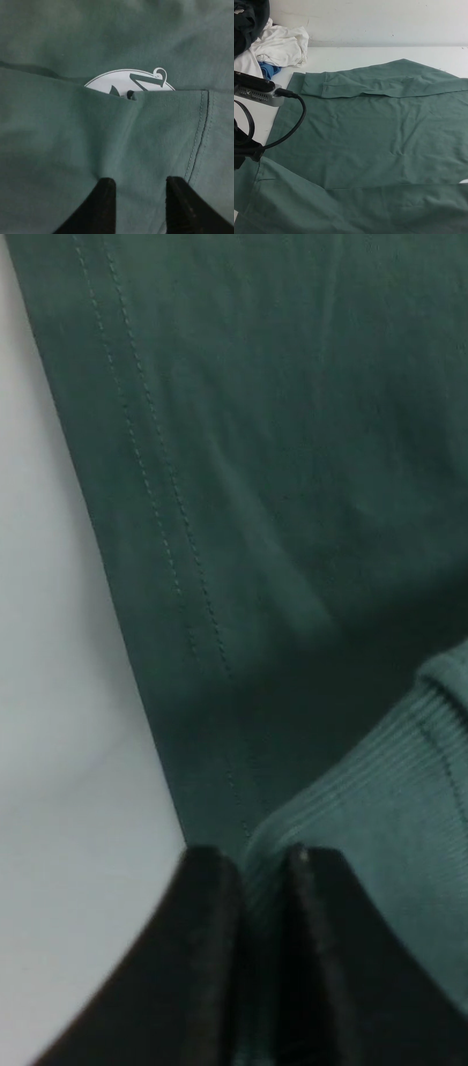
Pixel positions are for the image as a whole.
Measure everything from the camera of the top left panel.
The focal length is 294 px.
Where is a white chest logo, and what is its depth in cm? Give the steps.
Position in the image: (127, 81)
Opposite edges: (88, 87), (166, 77)
Size in the image = √((166 - 88)² + (87 - 77)²) = 79 px
Actual size ≈ 5.0 cm
Depth = focal length × actual size / size in the image = 294 × 5.0 / 79 = 18.6 cm
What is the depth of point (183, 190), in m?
0.101
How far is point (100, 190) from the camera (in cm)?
10.1
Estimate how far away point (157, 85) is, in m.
0.184
